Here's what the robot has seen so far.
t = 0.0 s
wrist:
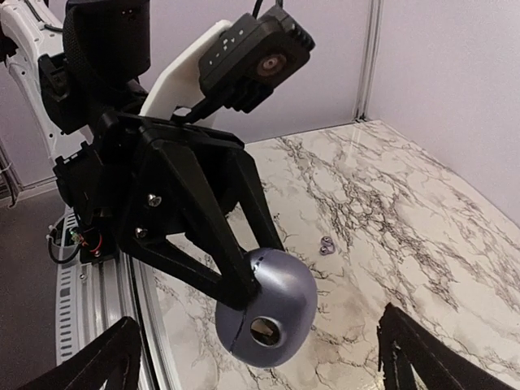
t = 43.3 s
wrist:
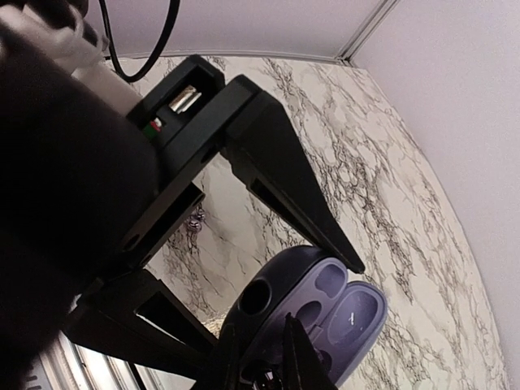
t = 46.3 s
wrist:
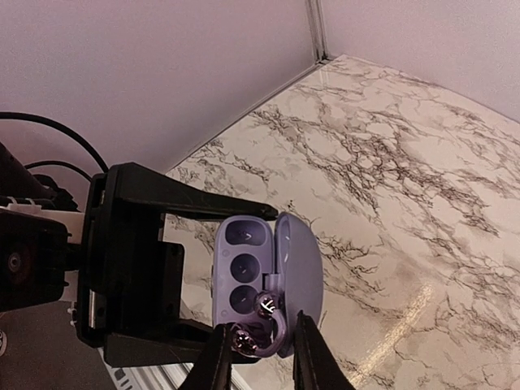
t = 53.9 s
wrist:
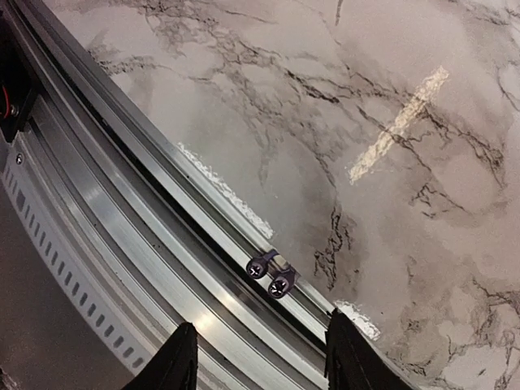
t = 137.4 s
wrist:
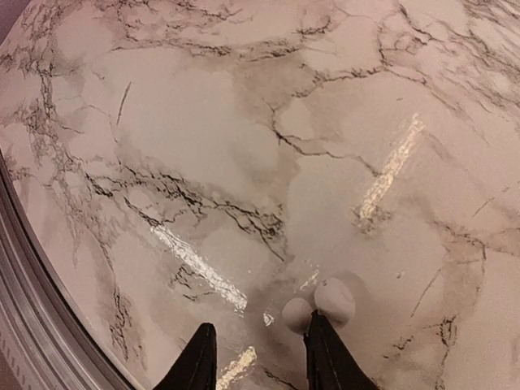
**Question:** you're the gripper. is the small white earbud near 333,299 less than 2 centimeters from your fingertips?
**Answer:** No.

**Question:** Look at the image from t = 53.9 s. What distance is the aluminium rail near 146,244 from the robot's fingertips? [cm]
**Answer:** 10

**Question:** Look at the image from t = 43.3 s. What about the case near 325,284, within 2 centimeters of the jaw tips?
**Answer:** No.

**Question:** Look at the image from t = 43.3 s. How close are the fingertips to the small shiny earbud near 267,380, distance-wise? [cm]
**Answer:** 2

